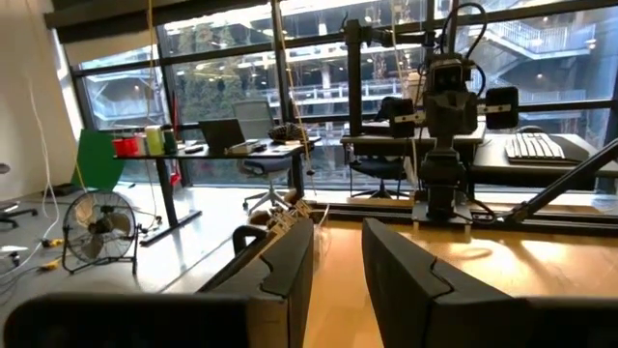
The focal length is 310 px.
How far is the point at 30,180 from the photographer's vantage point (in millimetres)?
4103

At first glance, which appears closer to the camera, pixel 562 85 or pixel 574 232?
pixel 574 232

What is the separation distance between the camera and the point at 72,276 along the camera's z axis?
2431mm

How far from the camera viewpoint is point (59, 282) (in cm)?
236.6

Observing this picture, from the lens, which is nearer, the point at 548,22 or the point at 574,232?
the point at 574,232

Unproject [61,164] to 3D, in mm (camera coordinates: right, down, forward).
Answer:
(-3461, -161, 4271)

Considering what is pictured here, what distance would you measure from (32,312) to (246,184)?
397.9 cm

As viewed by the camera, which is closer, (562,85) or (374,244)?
(374,244)

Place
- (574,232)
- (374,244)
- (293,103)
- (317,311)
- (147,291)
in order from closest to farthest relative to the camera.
1. (374,244)
2. (317,311)
3. (574,232)
4. (147,291)
5. (293,103)

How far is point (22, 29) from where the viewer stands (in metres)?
3.767

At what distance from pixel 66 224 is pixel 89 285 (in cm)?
60.8

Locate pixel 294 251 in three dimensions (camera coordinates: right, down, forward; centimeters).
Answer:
(-0.4, 1.8, 7.6)

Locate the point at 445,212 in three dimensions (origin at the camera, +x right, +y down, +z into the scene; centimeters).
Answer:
(29.5, 7.9, 68.9)

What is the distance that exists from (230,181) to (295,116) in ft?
4.023

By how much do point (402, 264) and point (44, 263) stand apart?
3.570 metres

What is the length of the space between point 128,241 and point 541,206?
112.64 inches

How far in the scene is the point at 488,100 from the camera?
47.4 centimetres

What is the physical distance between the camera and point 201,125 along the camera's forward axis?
2.500 m

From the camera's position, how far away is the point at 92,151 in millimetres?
3824

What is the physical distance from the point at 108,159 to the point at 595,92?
5.135m

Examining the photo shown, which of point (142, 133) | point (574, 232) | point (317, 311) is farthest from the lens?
point (142, 133)

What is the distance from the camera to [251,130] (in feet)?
10.974

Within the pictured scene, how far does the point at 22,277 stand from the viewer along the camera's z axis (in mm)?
2472
